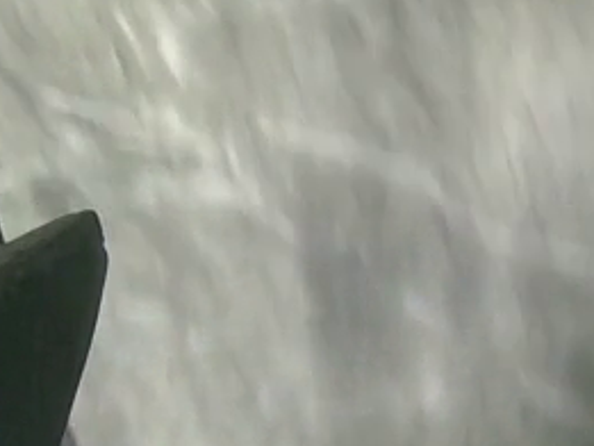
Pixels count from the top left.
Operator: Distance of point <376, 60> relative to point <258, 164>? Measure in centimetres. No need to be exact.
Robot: About 4cm.
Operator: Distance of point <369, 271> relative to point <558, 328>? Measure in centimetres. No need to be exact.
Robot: About 5cm.
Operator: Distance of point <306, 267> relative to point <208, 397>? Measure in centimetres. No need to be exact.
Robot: About 6cm.
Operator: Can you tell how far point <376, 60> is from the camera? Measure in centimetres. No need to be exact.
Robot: About 21cm.
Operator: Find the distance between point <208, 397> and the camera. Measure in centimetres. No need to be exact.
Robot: About 27cm.
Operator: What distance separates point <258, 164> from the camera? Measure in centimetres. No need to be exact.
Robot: About 23cm.
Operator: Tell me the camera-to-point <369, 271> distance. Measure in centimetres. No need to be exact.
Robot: About 24cm.
